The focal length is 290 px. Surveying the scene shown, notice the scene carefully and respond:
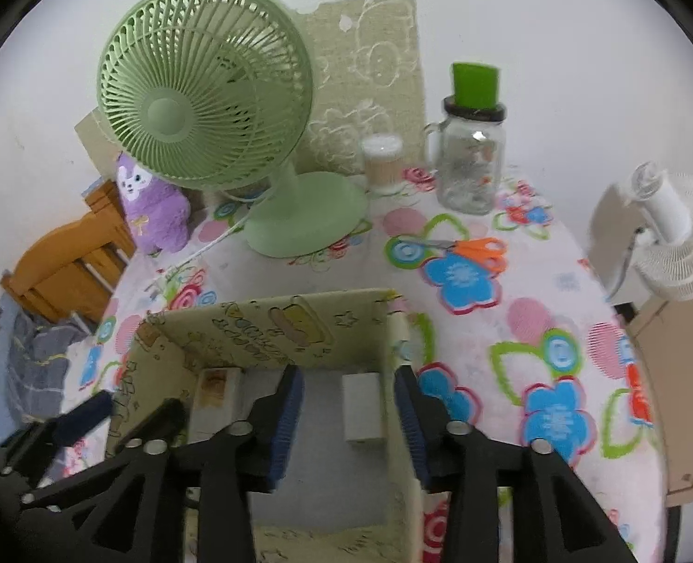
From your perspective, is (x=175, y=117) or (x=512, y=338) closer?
(x=175, y=117)

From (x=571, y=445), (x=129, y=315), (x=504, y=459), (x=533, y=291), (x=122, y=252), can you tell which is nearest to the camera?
(x=504, y=459)

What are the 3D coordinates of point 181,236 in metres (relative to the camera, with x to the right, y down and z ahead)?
(-0.262, -0.076, 0.400)

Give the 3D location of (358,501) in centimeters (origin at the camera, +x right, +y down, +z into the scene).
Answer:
(0.9, 15.5, 15.9)

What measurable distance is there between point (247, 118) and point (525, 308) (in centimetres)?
29.4

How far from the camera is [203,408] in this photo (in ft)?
0.666

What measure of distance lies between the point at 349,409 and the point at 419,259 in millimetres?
186

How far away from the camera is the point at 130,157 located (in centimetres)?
22.0

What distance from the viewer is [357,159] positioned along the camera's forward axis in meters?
0.432

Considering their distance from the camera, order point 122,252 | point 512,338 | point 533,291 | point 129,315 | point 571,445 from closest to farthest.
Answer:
1. point 571,445
2. point 512,338
3. point 533,291
4. point 129,315
5. point 122,252

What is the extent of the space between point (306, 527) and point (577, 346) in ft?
0.929

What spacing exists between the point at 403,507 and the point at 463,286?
221 mm

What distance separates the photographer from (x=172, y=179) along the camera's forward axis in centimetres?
23.2

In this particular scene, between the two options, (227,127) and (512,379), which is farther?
(512,379)

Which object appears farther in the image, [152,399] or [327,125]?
[327,125]

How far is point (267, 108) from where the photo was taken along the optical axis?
6.97 inches

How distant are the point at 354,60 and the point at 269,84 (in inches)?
9.11

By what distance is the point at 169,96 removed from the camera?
148 millimetres

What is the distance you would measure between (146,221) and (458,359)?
456 mm

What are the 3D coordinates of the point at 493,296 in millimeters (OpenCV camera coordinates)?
(145, 13, 257)

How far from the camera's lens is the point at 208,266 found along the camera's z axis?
364mm

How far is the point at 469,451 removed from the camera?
61 mm

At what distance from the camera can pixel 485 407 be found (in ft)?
0.634
